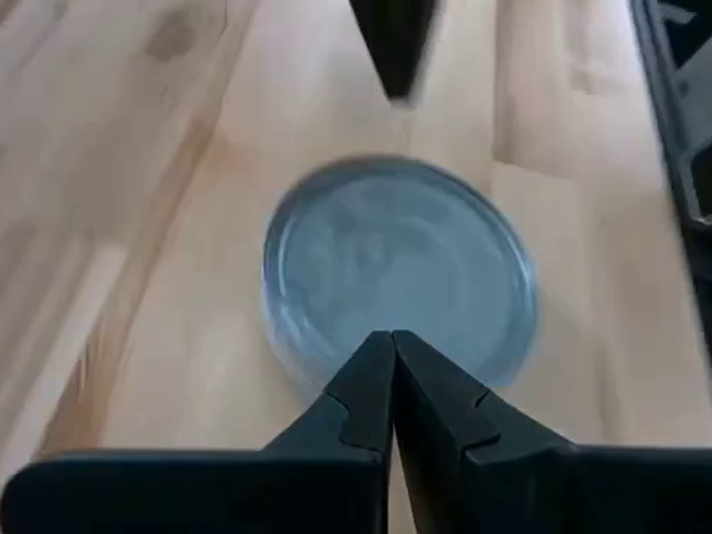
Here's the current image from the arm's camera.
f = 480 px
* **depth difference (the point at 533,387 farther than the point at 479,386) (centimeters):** 9.8
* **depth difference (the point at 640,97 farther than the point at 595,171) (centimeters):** 3.8
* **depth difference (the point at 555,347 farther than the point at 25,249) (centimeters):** 2.7
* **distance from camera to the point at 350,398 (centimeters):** 7.1
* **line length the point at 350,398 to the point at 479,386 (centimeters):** 2.1
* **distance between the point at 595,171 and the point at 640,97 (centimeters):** 7.7
